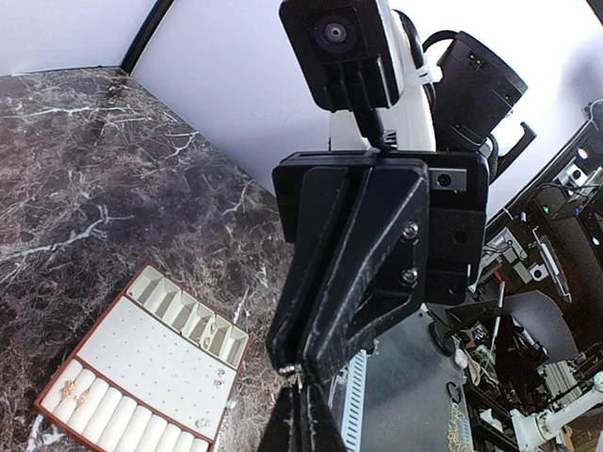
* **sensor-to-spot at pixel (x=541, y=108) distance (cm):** 57.6
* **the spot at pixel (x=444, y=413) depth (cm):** 55.3
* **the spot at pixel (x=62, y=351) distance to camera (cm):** 23.1
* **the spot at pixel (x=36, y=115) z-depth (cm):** 38.5
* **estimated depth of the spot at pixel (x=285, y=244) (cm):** 62.7
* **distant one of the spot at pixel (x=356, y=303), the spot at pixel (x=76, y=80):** spot at pixel (x=76, y=80)
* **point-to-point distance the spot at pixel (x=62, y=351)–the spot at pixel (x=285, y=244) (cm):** 44.9
